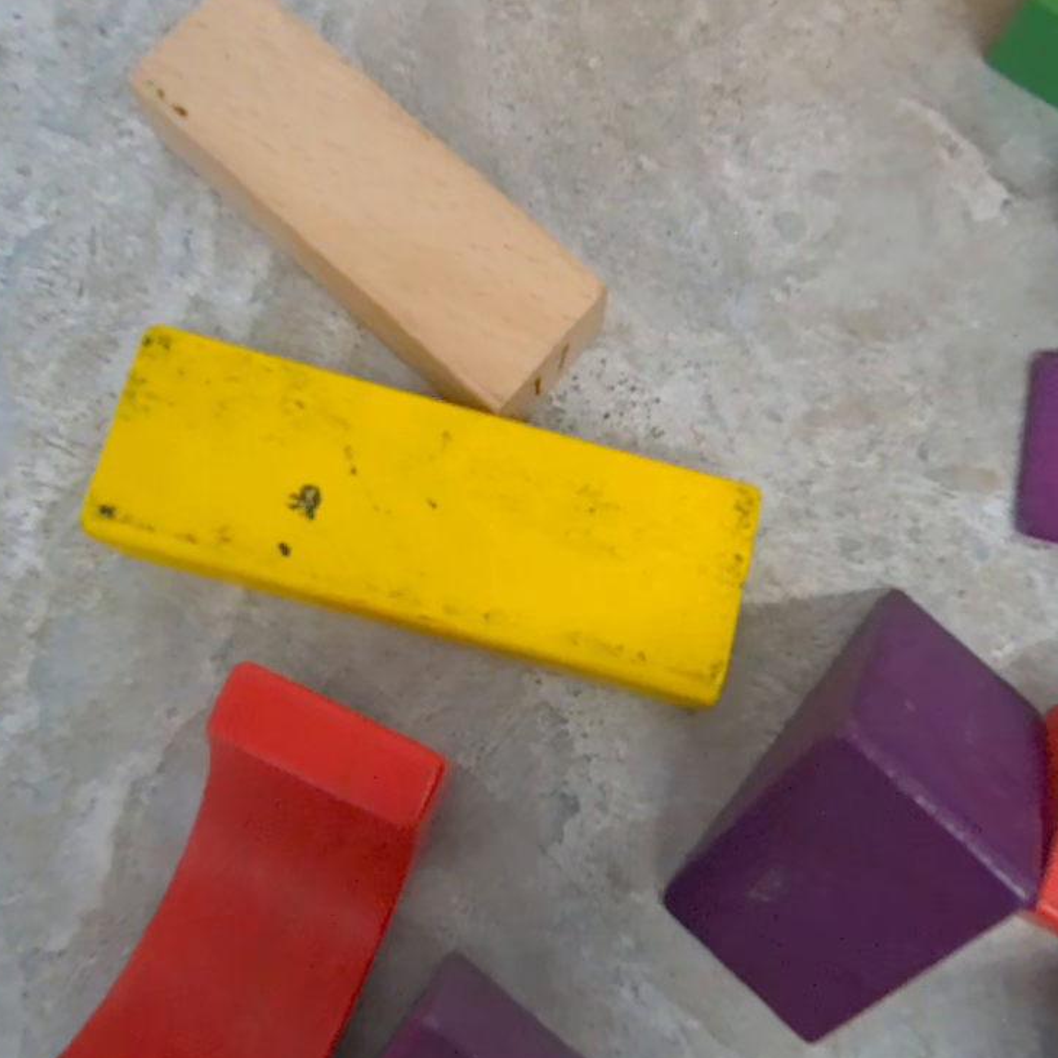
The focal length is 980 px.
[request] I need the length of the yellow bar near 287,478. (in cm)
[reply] 8.8 centimeters or so.
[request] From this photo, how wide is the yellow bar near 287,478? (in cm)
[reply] 2.9 centimeters wide.
